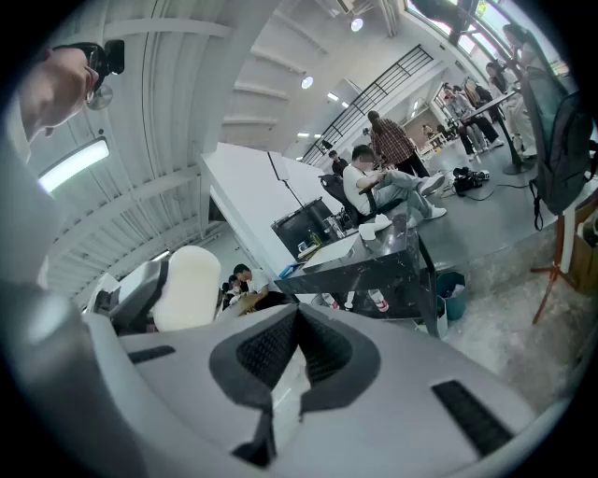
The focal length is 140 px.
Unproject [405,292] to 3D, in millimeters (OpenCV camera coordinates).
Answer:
(715, 378, 761)

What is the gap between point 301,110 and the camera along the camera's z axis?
5.060m

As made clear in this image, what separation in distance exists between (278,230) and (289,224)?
0.211 m

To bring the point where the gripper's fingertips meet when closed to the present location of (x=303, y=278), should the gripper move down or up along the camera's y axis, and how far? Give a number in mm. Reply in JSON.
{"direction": "down", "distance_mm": 213}

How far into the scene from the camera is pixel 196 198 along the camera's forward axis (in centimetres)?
249.7

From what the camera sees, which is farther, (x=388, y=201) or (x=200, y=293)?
(x=388, y=201)

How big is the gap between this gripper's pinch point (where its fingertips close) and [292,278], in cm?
85.3

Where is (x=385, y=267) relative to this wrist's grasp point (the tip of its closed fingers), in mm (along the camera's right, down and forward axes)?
(332, 64, 355)

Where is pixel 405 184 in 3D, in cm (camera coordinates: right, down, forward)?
(109.9, -52.3, 118.2)

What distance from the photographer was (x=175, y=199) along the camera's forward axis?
2143mm

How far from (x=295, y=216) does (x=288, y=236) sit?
410mm

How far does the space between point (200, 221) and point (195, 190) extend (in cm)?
100.6

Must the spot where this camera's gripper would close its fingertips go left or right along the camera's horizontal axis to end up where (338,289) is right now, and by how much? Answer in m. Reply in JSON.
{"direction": "right", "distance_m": 0.222}

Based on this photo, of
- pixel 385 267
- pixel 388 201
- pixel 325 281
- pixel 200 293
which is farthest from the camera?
pixel 388 201

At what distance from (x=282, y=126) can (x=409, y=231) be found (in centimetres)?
775.2

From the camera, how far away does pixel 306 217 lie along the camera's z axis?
2434 millimetres

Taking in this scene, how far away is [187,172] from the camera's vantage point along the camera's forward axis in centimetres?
178.1

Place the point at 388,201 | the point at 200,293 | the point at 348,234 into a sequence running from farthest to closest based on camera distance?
1. the point at 388,201
2. the point at 348,234
3. the point at 200,293

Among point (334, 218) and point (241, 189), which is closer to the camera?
point (334, 218)

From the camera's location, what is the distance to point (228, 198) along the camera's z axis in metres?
1.603

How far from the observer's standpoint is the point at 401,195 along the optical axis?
127.2cm

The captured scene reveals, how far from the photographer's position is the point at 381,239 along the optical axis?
56.0 centimetres

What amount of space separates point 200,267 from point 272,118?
7966mm

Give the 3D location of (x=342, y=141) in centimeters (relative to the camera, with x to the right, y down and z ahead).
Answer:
(188.1, -390.5, 504.9)

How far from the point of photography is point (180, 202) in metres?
2.362

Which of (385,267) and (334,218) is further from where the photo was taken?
(334,218)

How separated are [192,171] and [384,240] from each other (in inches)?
103.08
